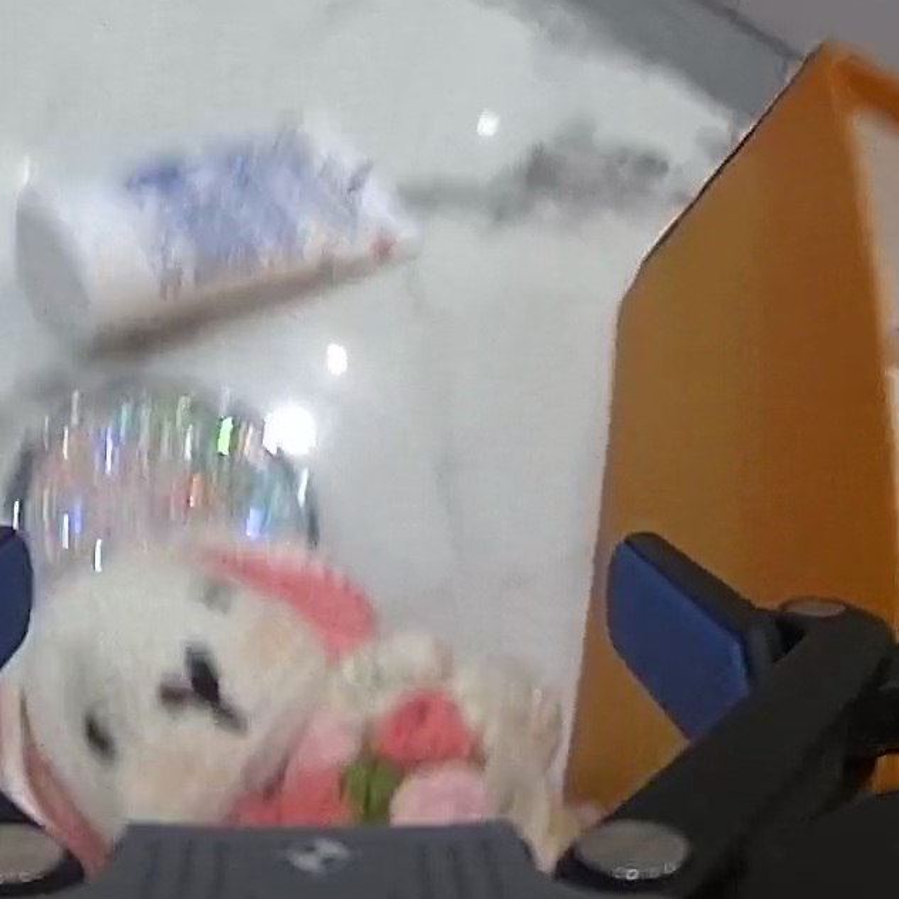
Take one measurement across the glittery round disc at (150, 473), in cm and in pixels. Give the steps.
Real size ≈ 6.5 cm
Edges: (4, 496), (283, 453)
Size in pixels = √((283 - 4)² + (496 - 453)²) = 282 px
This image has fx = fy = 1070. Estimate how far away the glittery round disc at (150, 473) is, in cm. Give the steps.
Depth = focal length · real size / size in pixels = 1070 · 6.5 / 282 = 24.7 cm
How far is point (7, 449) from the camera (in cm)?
23.9
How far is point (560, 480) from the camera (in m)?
0.28
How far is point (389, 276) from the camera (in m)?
0.30
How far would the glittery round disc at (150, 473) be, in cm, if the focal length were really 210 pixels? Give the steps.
Depth = focal length · real size / size in pixels = 210 · 6.5 / 282 = 4.8 cm
